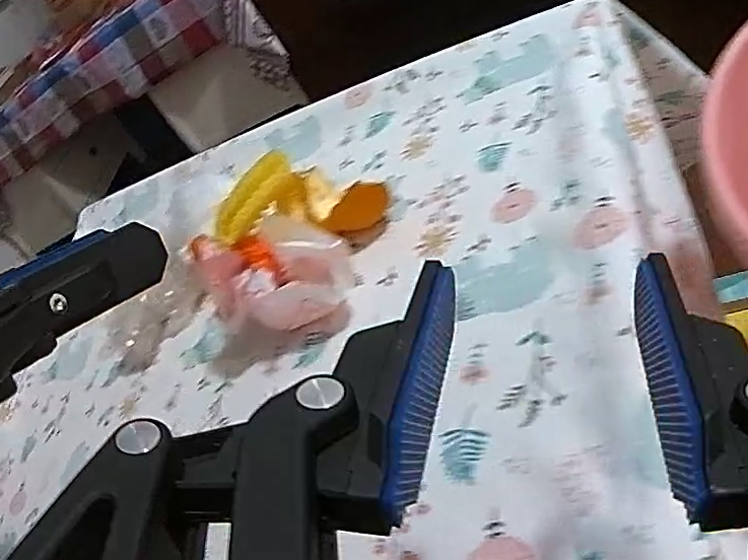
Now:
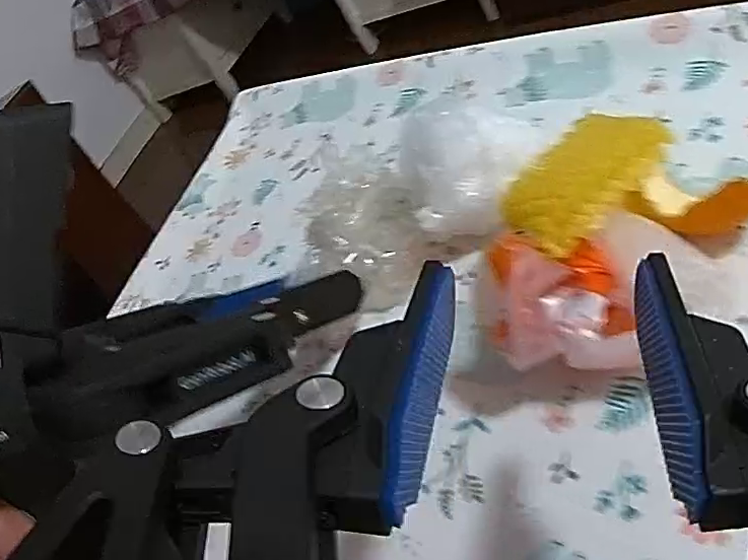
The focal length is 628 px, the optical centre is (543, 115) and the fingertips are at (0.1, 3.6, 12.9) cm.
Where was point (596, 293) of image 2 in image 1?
[264, 270]
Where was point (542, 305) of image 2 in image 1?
[232, 284]
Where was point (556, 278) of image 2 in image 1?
[237, 263]
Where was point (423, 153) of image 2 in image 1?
[179, 211]
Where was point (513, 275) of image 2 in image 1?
[205, 261]
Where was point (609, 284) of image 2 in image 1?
[272, 263]
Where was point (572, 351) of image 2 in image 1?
[255, 311]
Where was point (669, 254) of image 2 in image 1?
[321, 245]
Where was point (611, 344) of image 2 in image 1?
[281, 304]
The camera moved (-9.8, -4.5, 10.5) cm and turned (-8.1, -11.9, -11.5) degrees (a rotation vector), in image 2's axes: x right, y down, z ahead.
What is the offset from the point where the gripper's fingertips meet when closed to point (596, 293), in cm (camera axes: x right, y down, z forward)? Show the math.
Same point in image 1: (264, 270)
Lens distortion: too large to triangulate
Depth by eye ≈ 19.2 cm
Right of the camera ≈ 1.7 cm
Down from the camera ≈ 5.6 cm
Offset = (right, down, depth) − fingertips = (1.7, 5.6, 19.2) − (0.1, 3.6, 12.9) = (1.6, 2.0, 6.3) cm
Between the fingers? no
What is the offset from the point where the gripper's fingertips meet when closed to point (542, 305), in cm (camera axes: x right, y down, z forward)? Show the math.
Same point in image 1: (232, 284)
Lens distortion: too large to triangulate
Depth by eye ≈ 19.0 cm
Right of the camera ≈ 0.0 cm
Down from the camera ≈ 6.0 cm
Offset = (right, down, depth) − fingertips = (0.0, 6.0, 19.0) − (0.1, 3.6, 12.9) = (-0.1, 2.4, 6.1) cm
Between the fingers? no
